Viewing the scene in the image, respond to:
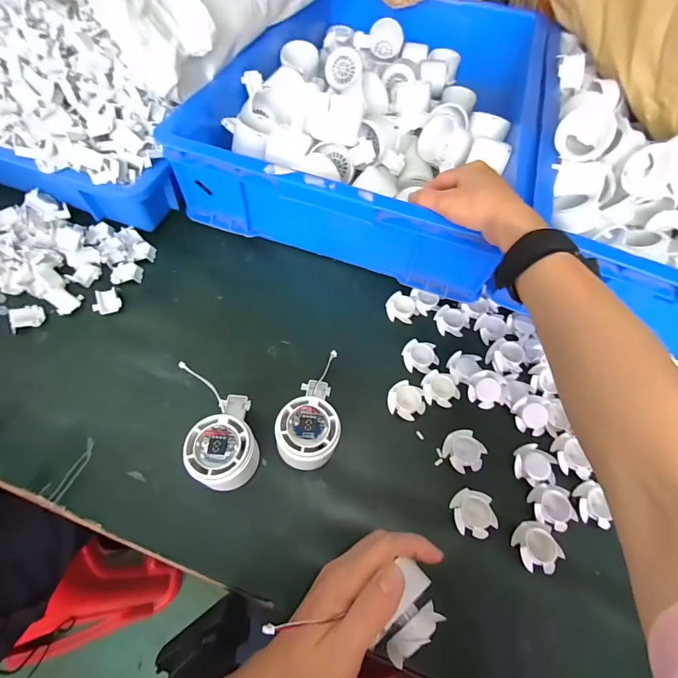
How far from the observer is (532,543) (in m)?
0.334

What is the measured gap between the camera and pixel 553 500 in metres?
0.351

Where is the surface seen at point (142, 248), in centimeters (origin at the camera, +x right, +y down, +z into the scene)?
(-25.1, -11.6, 46.4)

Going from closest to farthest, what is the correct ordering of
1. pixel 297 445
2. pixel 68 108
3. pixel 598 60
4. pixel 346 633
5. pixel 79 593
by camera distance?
pixel 346 633 → pixel 297 445 → pixel 68 108 → pixel 598 60 → pixel 79 593

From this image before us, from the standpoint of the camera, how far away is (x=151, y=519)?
0.326m

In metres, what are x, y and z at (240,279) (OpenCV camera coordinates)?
(-0.127, -0.077, 0.469)

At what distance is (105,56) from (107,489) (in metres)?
0.468

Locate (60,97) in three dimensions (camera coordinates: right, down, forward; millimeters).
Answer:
(-310, -270, 404)

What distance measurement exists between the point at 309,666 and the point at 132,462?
238mm

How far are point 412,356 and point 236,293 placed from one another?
231mm

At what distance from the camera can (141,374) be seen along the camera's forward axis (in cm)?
38.4

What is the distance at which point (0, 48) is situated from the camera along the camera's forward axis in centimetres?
39.7

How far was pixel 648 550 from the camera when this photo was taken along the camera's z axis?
0.189 meters

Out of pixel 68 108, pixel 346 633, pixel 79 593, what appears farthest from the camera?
pixel 79 593

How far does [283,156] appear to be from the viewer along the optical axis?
451mm

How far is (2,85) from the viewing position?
398 millimetres

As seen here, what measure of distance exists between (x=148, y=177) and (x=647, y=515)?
53.9 cm

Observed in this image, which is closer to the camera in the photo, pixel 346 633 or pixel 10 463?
pixel 346 633

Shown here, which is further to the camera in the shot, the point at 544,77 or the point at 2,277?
the point at 544,77

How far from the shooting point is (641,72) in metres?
0.446

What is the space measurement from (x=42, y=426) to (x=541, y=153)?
607 millimetres

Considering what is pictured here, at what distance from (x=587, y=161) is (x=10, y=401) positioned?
2.227 ft
